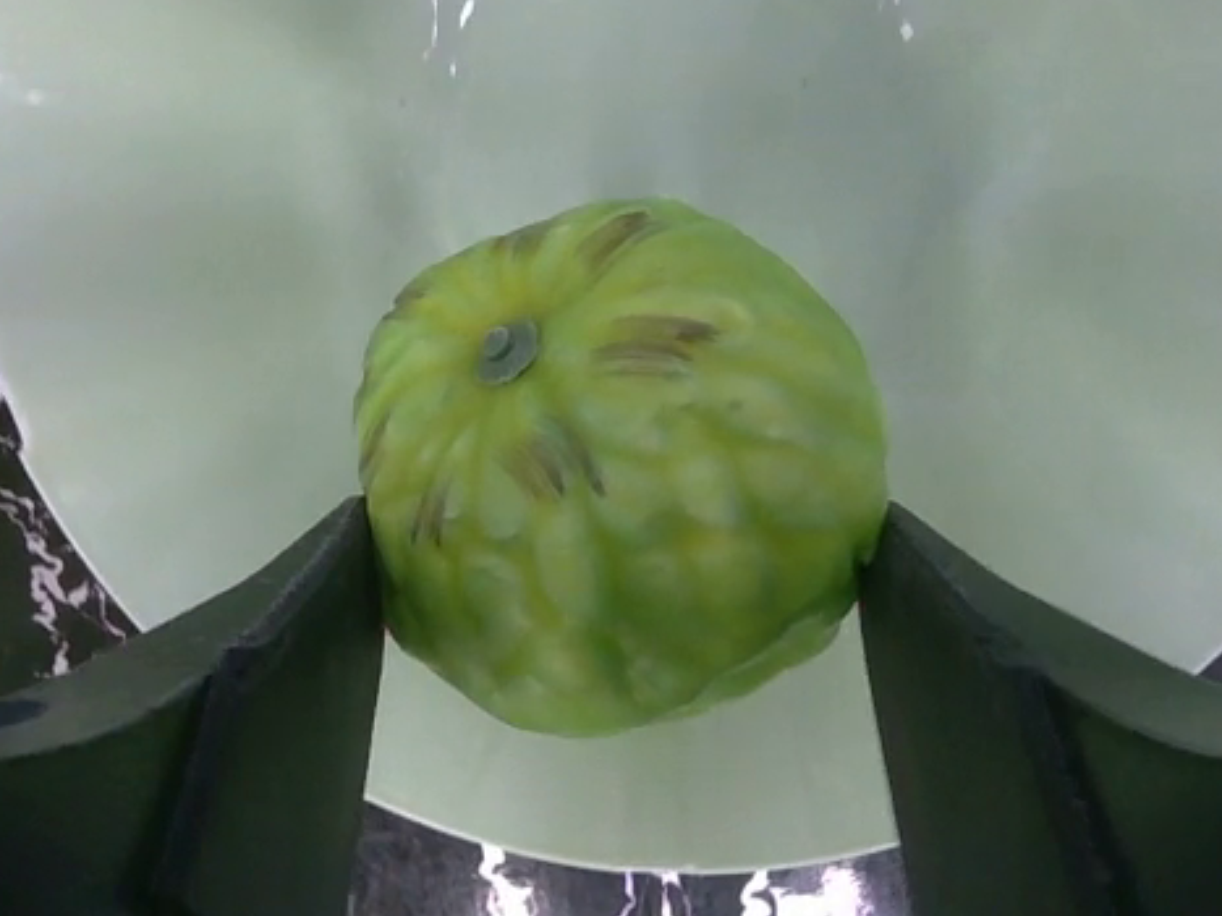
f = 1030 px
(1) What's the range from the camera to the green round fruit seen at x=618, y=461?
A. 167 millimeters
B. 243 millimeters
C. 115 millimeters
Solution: C.
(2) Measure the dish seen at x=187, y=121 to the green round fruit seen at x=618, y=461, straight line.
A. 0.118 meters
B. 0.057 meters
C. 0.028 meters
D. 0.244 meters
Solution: A.
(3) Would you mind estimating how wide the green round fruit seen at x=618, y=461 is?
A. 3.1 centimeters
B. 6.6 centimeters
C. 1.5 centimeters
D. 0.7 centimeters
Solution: B.
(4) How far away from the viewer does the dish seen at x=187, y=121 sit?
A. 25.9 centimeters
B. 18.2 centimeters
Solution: B.
